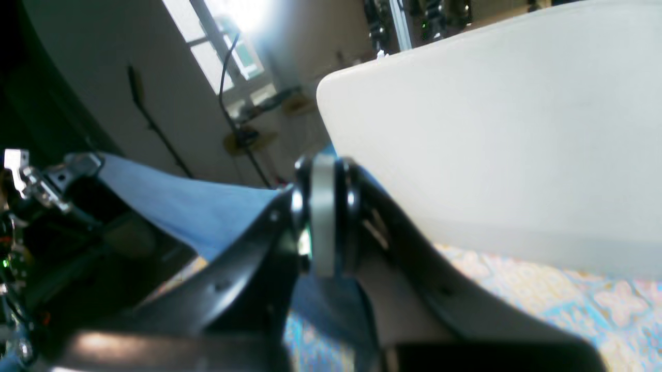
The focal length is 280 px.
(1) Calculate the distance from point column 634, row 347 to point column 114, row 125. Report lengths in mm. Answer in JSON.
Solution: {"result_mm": 3071}
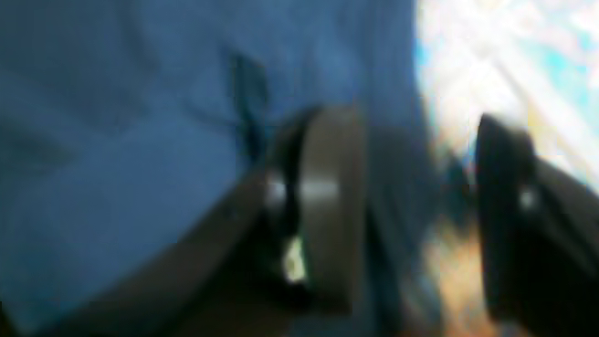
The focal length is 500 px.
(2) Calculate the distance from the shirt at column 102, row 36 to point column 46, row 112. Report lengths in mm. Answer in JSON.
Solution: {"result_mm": 46}
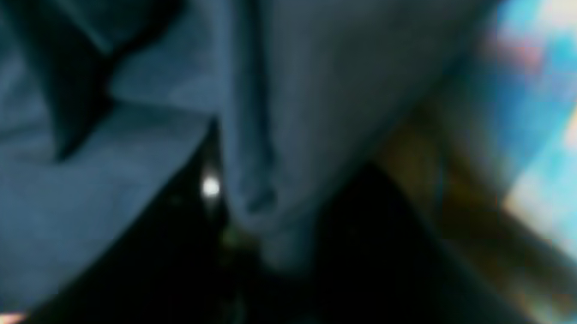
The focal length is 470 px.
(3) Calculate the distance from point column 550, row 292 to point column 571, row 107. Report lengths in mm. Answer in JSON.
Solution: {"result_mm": 40}
